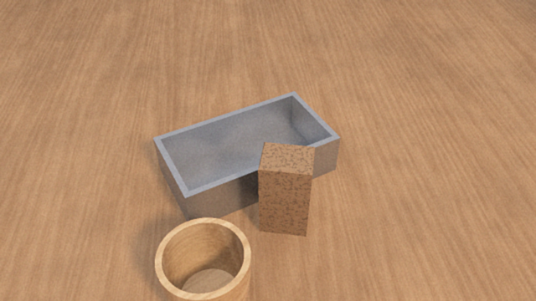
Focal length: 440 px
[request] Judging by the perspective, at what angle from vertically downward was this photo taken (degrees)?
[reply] 46°
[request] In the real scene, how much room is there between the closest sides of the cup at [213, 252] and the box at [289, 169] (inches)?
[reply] 1.4in
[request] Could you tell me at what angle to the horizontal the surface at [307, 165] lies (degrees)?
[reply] 2°
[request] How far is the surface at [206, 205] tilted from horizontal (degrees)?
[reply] 90°
